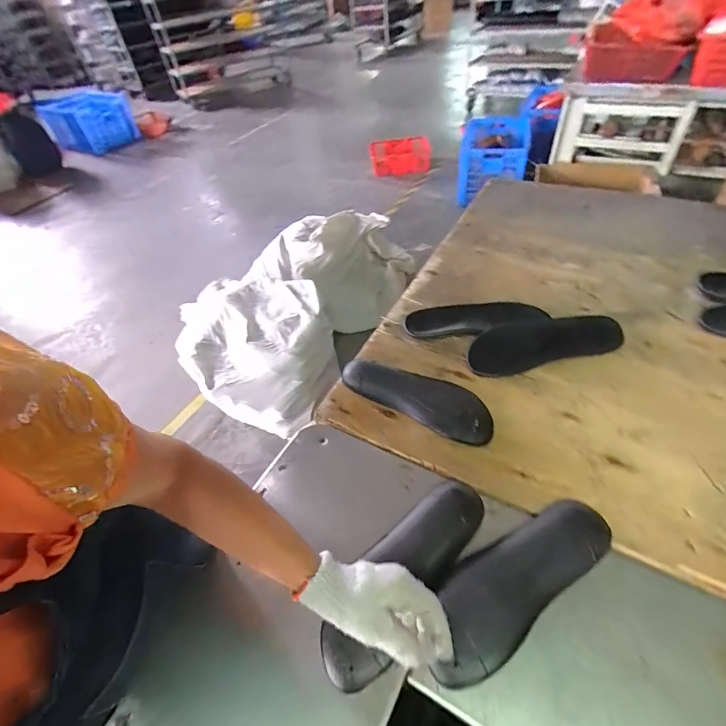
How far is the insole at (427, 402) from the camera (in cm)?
65.2
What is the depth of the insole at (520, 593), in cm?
46.4
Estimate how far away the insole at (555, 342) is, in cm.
69.3
